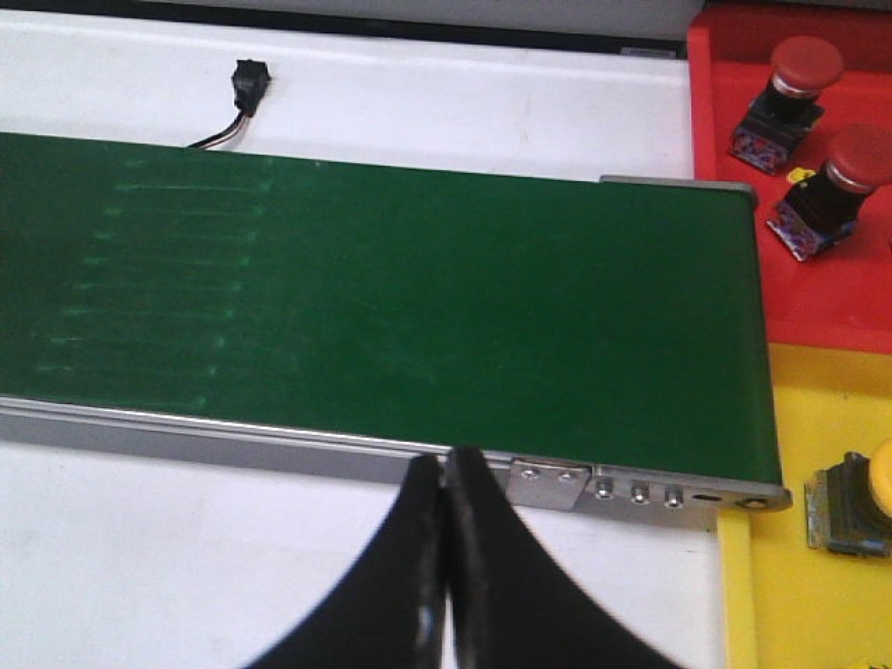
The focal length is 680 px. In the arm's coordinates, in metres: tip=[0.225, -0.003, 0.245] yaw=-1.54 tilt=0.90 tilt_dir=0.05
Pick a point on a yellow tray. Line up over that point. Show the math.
Yellow tray: at (806, 606)
Going straight down, the gripper lands at: (469, 632)
Offset right in the picture ≈ 0.156 m
Offset up in the picture ≈ 0.017 m
Picture right, in the arm's axes = (cos(yaw), sin(yaw)) = (cos(-1.54), sin(-1.54)) = (0.031, -1.000)
Picture up, in the arm's axes = (-sin(yaw), cos(yaw)) = (1.000, 0.031)
Move = offset right * picture right + offset up * picture up = 0.156 * (0.031, -1.000) + 0.017 * (1.000, 0.031) = (0.022, -0.155) m
Goal = tip + move = (0.225, -0.003) + (0.022, -0.155) = (0.247, -0.158) m
Distance to move = sqrt(0.022^2 + (-0.155)^2) = 0.157 m
Lined up already (within 0.02 m)? 0.157 >= 0.02, so no
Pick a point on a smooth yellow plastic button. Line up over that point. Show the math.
Smooth yellow plastic button: at (881, 463)
Going straight down, the gripper lands at: (469, 632)
Offset right in the picture ≈ 0.167 m
Offset up in the picture ≈ 0.059 m
Picture right, in the arm's axes = (cos(yaw), sin(yaw)) = (cos(-1.54), sin(-1.54)) = (0.031, -1.000)
Picture up, in the arm's axes = (-sin(yaw), cos(yaw)) = (1.000, 0.031)
Move = offset right * picture right + offset up * picture up = 0.167 * (0.031, -1.000) + 0.059 * (1.000, 0.031) = (0.064, -0.165) m
Goal = tip + move = (0.225, -0.003) + (0.064, -0.165) = (0.289, -0.168) m
Distance to move = sqrt(0.064^2 + (-0.165)^2) = 0.177 m
Lined up already (within 0.02 m)? 0.177 >= 0.02, so no
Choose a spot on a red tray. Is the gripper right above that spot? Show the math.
Red tray: at (828, 300)
Going straight down, the gripper lands at: (469, 632)
Offset right in the picture ≈ 0.210 m
Offset up in the picture ≈ 0.178 m
Picture right, in the arm's axes = (cos(yaw), sin(yaw)) = (cos(-1.54), sin(-1.54)) = (0.031, -1.000)
Picture up, in the arm's axes = (-sin(yaw), cos(yaw)) = (1.000, 0.031)
Move = offset right * picture right + offset up * picture up = 0.210 * (0.031, -1.000) + 0.178 * (1.000, 0.031) = (0.185, -0.204) m
Goal = tip + move = (0.225, -0.003) + (0.185, -0.204) = (0.410, -0.207) m
Distance to move = sqrt(0.185^2 + (-0.204)^2) = 0.275 m
Lined up (within 0.02 m)? 0.275 >= 0.02, so no
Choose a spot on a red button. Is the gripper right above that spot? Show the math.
Red button: at (806, 63)
Going straight down, the gripper lands at: (469, 632)
Offset right in the picture ≈ 0.193 m
Offset up in the picture ≈ 0.280 m
Picture right, in the arm's axes = (cos(yaw), sin(yaw)) = (cos(-1.54), sin(-1.54)) = (0.031, -1.000)
Picture up, in the arm's axes = (-sin(yaw), cos(yaw)) = (1.000, 0.031)
Move = offset right * picture right + offset up * picture up = 0.193 * (0.031, -1.000) + 0.280 * (1.000, 0.031) = (0.286, -0.184) m
Goal = tip + move = (0.225, -0.003) + (0.286, -0.184) = (0.511, -0.187) m
Distance to move = sqrt(0.286^2 + (-0.184)^2) = 0.340 m
Lined up (within 0.02 m)? 0.340 >= 0.02, so no
